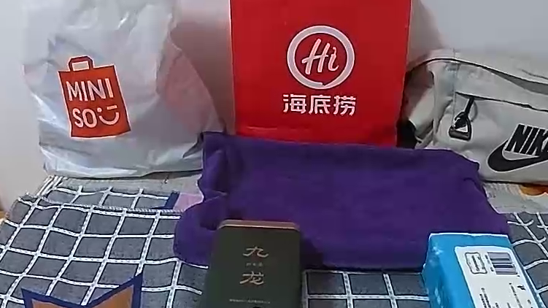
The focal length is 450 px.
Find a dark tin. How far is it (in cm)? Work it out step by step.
Pixel: (252, 285)
Edges: (203, 291), (302, 291)
Apparent span = 302 - 203 = 99 px
Physical span: about 7.8 cm
Distance from the camera = focal length * physical span / apparent span = 450 * 7.8 / 99 = 35.5 cm
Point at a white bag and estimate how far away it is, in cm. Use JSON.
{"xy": [106, 66], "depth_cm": 47.1}
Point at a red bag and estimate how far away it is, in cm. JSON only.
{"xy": [318, 51], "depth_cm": 54.1}
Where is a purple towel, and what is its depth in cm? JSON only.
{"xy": [347, 204], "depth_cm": 54.4}
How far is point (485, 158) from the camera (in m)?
0.585
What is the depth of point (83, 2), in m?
0.432
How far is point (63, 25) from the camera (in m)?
0.446
